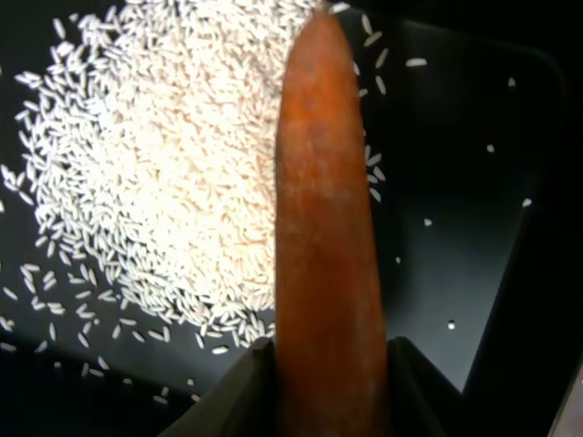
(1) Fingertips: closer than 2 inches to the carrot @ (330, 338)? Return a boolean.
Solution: True
